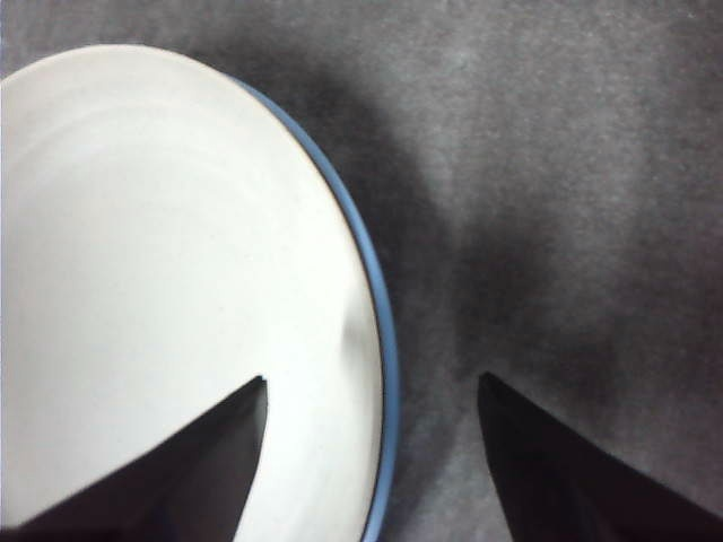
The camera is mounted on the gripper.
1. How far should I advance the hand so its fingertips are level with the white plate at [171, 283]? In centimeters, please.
5.9 cm.
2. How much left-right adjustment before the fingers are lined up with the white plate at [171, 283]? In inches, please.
About 2.7 in to the left.
